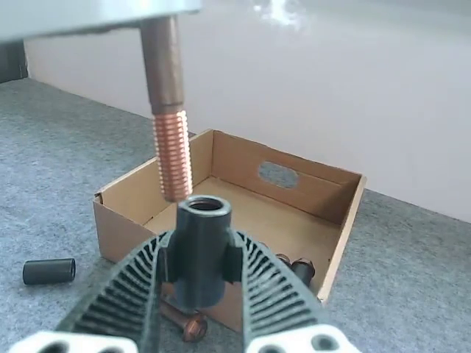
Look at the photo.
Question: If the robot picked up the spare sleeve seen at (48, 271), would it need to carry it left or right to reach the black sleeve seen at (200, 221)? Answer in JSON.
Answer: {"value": "right"}

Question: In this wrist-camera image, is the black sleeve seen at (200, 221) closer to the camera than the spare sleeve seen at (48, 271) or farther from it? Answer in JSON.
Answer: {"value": "closer"}

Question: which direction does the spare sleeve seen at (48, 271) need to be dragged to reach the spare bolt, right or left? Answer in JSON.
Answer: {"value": "right"}

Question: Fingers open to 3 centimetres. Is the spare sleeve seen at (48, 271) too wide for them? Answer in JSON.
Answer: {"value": false}

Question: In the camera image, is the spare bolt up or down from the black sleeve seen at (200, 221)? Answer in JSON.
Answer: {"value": "down"}

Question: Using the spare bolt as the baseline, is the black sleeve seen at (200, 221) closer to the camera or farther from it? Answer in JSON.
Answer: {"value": "closer"}

